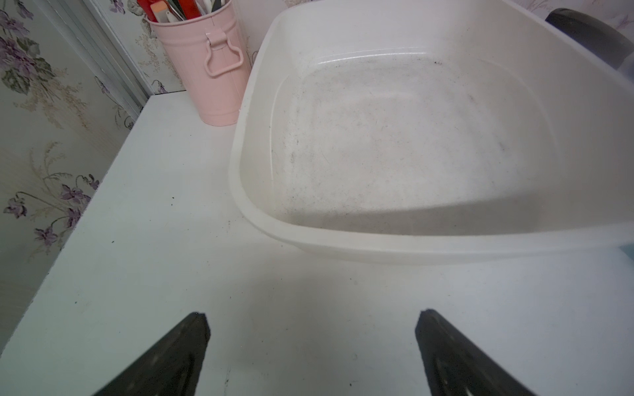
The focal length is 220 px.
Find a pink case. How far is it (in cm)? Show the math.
Position in the image: (203, 44)
Opposite edges: (179, 75), (247, 57)
Size in pixels = √((247 − 179)² + (75 − 57)²) = 70 px
Physical size ≈ 8.2 cm
Distance = focal length × physical size / size in pixels = 220 × 8.2 / 70 = 25.8 cm
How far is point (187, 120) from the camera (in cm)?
32.8
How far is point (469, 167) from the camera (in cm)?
22.3
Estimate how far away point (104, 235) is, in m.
0.228
